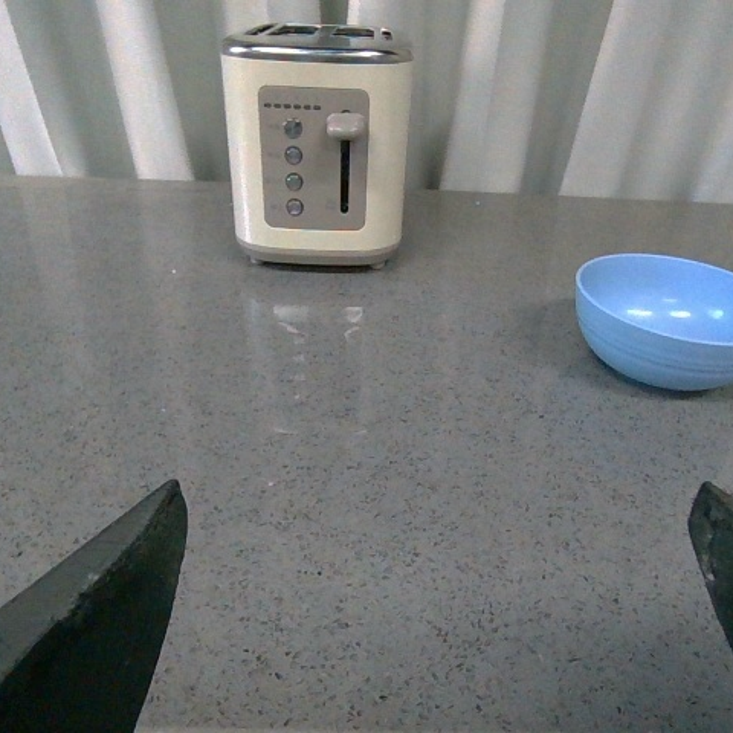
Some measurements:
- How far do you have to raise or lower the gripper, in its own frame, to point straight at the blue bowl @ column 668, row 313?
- 118 millimetres down
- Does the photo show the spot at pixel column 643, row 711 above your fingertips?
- no
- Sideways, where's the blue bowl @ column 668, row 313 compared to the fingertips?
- 212 millimetres to the right
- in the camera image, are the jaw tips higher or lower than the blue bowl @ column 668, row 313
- lower
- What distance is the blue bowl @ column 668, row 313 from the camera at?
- 454 millimetres
